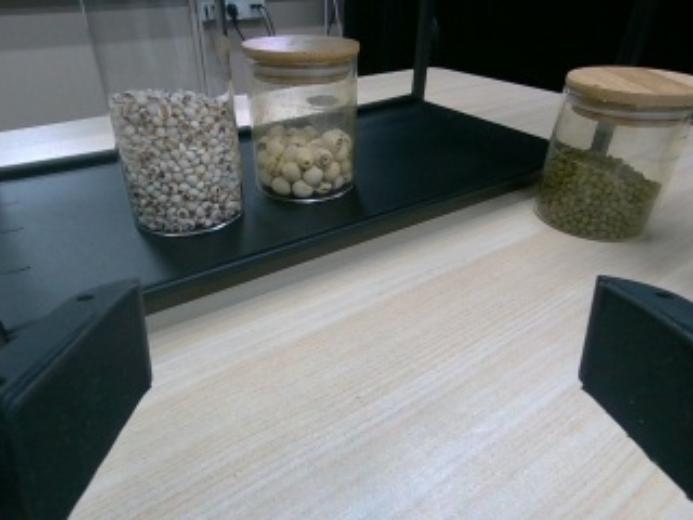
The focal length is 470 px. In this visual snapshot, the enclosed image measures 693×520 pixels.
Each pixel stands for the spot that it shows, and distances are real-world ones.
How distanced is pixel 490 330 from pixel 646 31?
244mm

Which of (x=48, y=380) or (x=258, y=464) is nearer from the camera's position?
(x=48, y=380)

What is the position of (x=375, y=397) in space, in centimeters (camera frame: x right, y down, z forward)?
(1.1, 5.1, 17.6)

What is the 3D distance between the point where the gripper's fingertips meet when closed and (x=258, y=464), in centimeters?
7.6

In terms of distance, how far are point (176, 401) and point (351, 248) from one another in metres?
0.133

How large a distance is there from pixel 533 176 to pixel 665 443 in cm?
29.0

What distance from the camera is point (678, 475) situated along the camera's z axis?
74 mm

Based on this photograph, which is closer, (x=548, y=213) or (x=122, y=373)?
(x=122, y=373)

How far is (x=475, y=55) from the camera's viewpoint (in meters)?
1.027

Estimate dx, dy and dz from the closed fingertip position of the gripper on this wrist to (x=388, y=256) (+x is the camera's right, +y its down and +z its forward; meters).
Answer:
(0.018, -0.009, 0.150)

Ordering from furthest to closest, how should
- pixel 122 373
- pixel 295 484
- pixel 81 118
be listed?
pixel 81 118
pixel 295 484
pixel 122 373

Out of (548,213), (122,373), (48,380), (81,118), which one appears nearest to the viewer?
(48,380)

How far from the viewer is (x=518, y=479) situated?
0.150 m

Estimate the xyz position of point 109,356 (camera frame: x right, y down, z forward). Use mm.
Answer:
(-40, 16, 77)

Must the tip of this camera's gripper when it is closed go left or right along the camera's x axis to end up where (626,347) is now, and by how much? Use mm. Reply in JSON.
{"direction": "right", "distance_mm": 44}

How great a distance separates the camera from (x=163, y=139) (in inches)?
8.92

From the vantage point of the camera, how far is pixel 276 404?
17.2cm

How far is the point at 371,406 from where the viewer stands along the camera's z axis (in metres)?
0.173

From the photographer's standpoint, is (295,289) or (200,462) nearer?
(200,462)

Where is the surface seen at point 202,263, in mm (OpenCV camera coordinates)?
(-73, 2, 236)

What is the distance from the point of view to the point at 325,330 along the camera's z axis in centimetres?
20.8

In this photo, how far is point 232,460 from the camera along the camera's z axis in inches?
5.95

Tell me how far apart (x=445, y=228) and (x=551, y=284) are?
7.4 cm

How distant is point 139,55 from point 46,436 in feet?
0.630

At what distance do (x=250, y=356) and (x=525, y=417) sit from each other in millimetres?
107

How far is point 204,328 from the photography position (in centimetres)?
20.6

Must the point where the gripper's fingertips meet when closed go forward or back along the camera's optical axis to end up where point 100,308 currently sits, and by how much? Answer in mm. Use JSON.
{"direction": "back", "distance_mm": 37}
